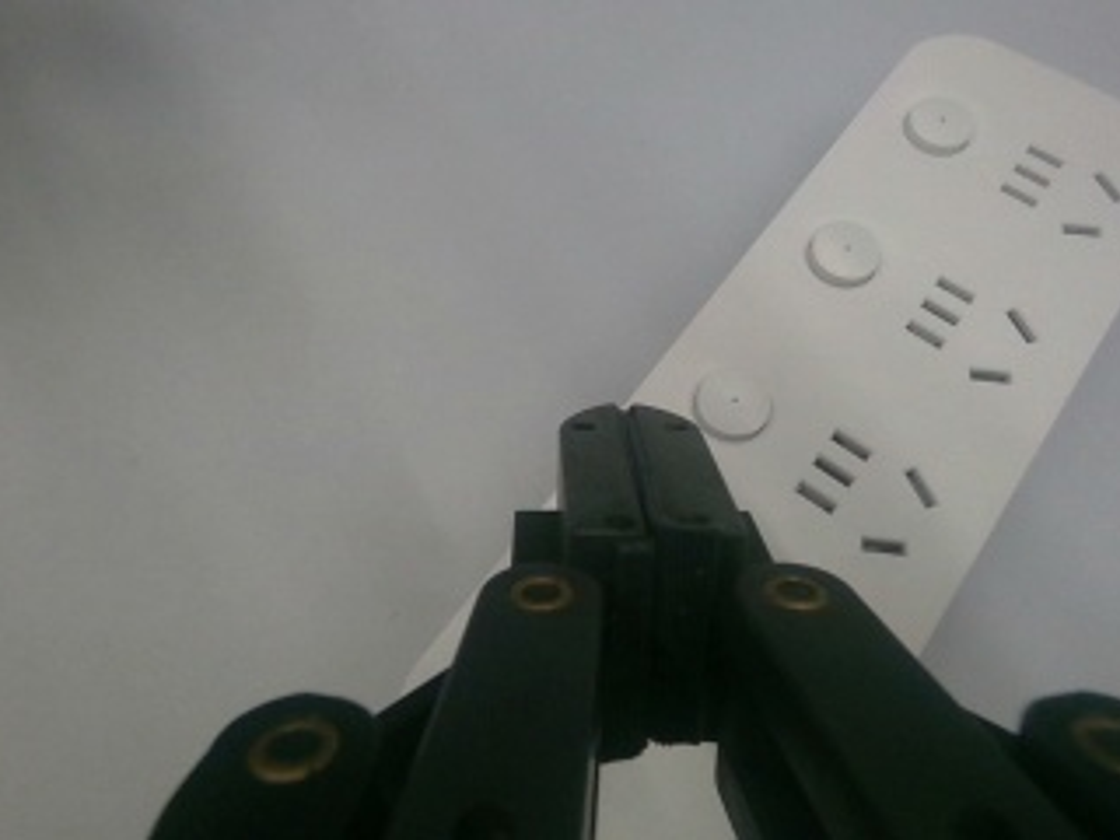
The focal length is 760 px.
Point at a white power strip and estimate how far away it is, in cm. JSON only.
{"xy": [873, 362], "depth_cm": 15.2}
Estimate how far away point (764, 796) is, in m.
0.065
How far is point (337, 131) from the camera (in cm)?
21.8
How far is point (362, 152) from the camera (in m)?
0.215
